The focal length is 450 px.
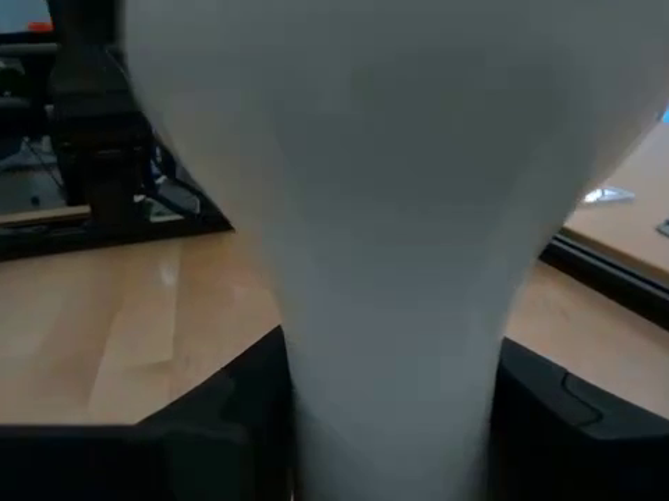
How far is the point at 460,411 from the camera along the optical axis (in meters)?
0.072

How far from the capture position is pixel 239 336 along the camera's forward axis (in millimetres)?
296

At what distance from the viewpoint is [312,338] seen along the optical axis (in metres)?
0.070

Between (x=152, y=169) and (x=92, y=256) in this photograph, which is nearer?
(x=92, y=256)

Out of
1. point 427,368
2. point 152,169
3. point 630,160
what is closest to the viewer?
point 427,368

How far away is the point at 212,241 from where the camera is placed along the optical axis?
456mm

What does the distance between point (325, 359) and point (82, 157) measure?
1.464ft

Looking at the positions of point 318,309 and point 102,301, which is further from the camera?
point 102,301

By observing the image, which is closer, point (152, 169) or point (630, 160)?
point (152, 169)

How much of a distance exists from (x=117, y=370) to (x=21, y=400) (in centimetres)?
4.9

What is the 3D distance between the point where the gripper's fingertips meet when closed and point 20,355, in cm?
27.9

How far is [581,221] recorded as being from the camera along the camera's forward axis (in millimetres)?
456

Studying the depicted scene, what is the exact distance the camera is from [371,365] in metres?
0.067

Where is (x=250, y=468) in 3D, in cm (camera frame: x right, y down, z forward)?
(-1.1, 2.9, 6.1)

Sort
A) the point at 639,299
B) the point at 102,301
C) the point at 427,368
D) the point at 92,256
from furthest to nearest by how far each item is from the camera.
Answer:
the point at 92,256 > the point at 102,301 > the point at 639,299 > the point at 427,368

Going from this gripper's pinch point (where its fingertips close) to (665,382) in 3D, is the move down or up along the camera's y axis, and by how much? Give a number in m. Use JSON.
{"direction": "down", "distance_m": 0.050}

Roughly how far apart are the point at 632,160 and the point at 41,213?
831 millimetres

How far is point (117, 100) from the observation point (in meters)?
0.421

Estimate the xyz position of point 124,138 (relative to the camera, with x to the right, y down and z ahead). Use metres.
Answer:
(-0.201, -0.107, 0.433)

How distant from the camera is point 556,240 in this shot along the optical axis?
0.380 metres

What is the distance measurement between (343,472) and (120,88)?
0.443 meters

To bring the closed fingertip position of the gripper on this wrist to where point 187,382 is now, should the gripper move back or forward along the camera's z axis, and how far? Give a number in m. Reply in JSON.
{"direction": "forward", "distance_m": 0.145}

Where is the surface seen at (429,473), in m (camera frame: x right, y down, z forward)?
(0.016, 0.037, 0.074)

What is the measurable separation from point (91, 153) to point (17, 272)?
0.416ft

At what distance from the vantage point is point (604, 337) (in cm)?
27.5

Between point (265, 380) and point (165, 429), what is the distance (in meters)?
0.035

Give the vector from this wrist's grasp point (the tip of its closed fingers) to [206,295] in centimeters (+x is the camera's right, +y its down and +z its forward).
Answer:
(-10.9, 1.6, 24.2)
